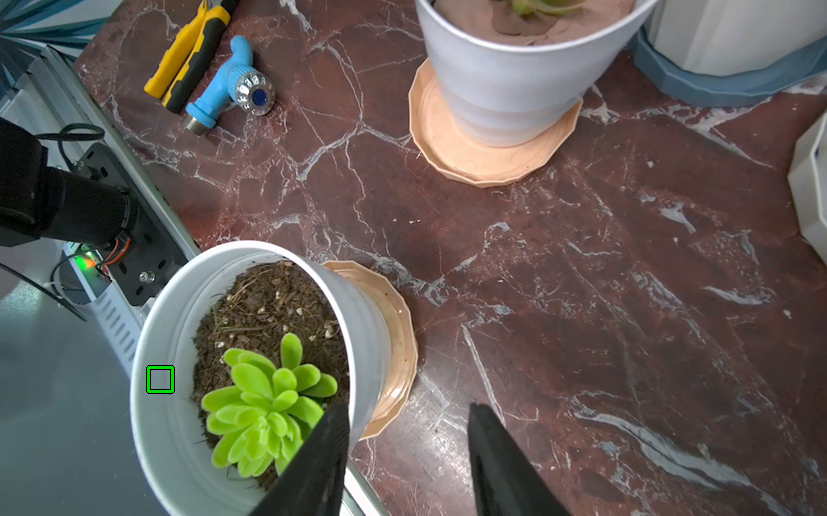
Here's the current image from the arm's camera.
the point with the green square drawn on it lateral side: left
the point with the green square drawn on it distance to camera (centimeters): 16.2
